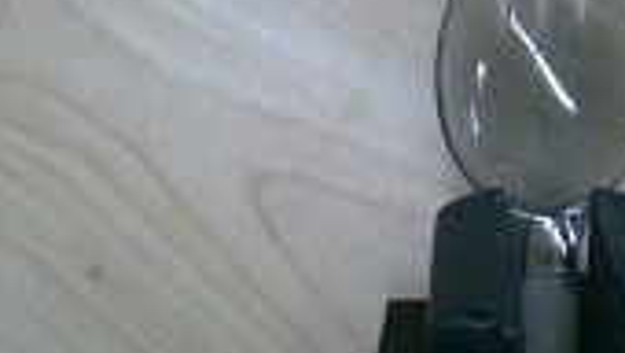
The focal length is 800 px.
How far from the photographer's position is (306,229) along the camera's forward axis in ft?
0.420

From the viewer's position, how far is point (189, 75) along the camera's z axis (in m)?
0.140

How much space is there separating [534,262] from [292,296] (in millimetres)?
44

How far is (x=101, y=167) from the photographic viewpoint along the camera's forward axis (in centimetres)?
13.9

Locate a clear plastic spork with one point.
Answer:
[542, 86]

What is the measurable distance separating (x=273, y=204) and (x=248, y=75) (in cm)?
2.3

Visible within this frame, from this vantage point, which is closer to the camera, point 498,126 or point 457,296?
point 457,296

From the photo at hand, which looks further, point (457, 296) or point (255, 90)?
point (255, 90)

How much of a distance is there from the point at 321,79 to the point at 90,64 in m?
0.040

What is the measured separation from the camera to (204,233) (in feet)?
0.432

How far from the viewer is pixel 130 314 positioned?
0.130 metres

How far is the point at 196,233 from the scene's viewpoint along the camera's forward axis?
13.2 cm

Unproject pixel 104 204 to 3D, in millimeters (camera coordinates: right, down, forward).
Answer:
(-32, 5, 137)

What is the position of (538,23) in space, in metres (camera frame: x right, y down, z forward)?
(0.029, -0.020, 0.101)

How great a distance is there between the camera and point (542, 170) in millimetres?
96

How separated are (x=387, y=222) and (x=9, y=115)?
66 millimetres

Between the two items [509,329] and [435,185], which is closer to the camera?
[509,329]

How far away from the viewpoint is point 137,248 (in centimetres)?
13.3
